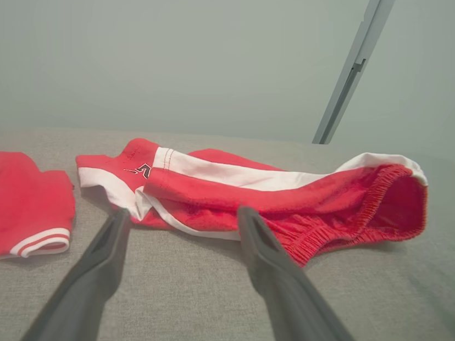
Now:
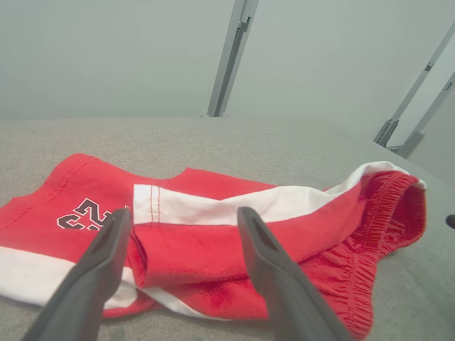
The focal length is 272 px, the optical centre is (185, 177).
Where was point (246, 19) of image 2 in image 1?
[361, 61]
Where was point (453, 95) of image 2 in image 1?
out of view
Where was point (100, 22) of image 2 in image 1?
[233, 62]
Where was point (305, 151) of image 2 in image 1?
hidden
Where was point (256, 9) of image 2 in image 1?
[371, 52]
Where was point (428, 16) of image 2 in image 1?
out of view
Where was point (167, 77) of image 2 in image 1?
[280, 108]
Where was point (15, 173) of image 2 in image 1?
hidden
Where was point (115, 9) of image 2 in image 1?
[246, 52]
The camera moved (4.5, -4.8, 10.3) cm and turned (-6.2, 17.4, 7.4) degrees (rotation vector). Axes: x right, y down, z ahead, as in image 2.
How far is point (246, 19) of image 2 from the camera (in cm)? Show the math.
Same point in image 1: (361, 61)
Lens distortion: too large to triangulate
Estimated depth ≈ 68.4 cm
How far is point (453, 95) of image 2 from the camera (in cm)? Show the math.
Same point in image 1: out of view, so can't triangulate
Estimated depth ≈ 103.9 cm
